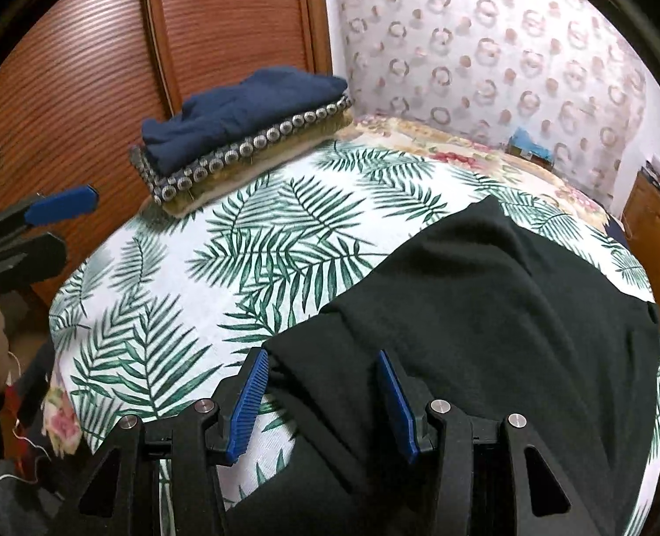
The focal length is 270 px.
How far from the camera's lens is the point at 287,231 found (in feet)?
0.834

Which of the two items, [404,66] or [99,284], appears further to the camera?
[404,66]

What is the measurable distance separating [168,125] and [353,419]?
446mm

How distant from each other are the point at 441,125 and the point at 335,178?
6.095 feet

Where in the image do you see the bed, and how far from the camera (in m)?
(219, 268), 0.228 m

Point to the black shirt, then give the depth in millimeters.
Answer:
(499, 320), 145 millimeters

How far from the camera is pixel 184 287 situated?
21.4 centimetres

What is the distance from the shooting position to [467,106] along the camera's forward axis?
1493 millimetres

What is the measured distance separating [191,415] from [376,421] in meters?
0.087

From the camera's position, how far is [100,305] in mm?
202

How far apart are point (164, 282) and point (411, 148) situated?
1082 millimetres

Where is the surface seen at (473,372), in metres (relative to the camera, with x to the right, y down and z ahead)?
(0.079, 0.055, 0.128)

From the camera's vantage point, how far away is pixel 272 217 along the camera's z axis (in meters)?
0.273

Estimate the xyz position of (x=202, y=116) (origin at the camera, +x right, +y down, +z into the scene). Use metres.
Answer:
(-0.181, -0.223, 0.324)

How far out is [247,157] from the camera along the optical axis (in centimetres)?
29.9

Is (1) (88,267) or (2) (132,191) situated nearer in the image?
(1) (88,267)

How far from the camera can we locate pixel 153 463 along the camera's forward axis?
0.182ft

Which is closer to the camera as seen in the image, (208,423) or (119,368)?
(208,423)

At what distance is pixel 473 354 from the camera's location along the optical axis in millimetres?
135
